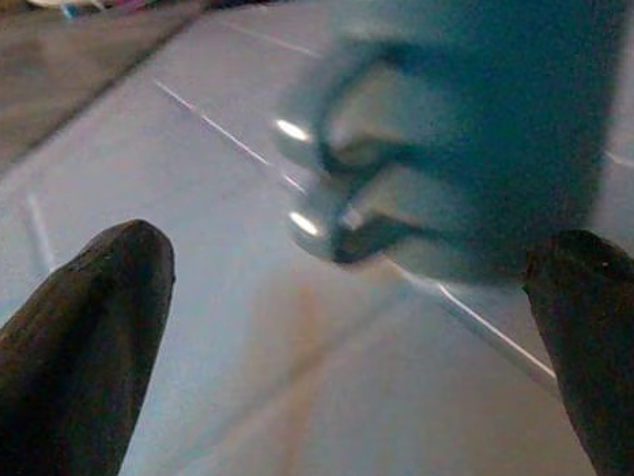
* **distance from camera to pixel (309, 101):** 116 millimetres
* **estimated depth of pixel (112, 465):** 75 millimetres
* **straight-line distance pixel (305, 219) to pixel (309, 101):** 28 millimetres
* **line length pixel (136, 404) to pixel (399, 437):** 70 millimetres
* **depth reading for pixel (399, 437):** 131 millimetres
